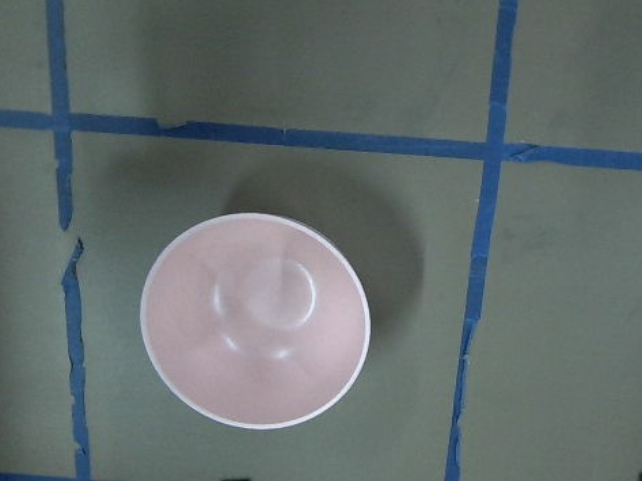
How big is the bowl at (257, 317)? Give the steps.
True span: about 12.0 cm
Edge pixels: (140, 321), (369, 321)
Span in pixels = 369 - 140 = 229 px
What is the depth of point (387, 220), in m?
0.37
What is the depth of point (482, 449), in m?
0.41
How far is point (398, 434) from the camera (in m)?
0.41
